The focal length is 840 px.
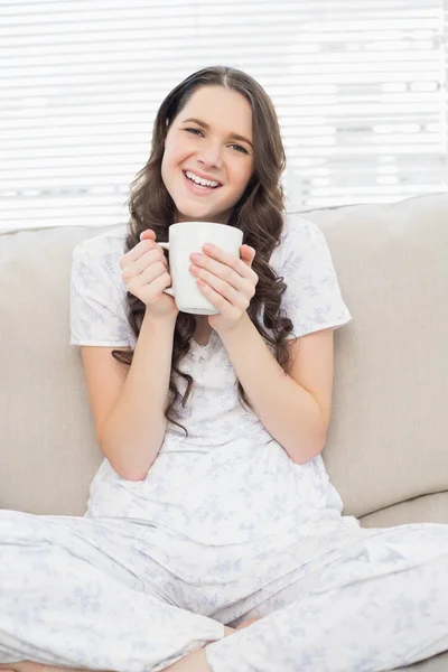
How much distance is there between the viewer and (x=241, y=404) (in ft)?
4.52

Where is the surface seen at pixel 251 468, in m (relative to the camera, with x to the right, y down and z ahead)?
(0.04, 0.21, 1.33)

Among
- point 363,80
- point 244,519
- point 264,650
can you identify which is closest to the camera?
point 264,650

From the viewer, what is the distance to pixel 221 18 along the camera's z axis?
7.03 feet

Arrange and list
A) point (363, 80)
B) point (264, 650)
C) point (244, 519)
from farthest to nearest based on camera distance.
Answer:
point (363, 80) → point (244, 519) → point (264, 650)

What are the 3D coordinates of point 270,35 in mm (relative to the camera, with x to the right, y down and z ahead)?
(118, -761, 2125)

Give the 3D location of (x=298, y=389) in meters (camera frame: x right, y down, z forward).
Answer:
(0.12, 0.09, 1.35)

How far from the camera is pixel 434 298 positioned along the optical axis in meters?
1.46

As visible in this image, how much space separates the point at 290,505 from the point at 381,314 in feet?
1.24

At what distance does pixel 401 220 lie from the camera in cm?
152

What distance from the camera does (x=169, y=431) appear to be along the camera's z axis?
1.38 meters

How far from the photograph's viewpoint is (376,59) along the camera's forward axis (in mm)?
2119

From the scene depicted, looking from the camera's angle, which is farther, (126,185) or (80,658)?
(126,185)

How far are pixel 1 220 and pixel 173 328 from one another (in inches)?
42.2

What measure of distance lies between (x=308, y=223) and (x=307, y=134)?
28.9 inches

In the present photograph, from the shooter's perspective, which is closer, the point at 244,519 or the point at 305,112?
the point at 244,519

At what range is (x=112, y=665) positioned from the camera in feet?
3.31

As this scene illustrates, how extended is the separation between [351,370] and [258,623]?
54cm

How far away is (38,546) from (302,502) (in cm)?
44

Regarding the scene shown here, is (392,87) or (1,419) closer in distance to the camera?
(1,419)

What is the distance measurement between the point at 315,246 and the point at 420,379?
29 cm

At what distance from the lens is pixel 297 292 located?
1.42m

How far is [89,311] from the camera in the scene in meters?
1.42
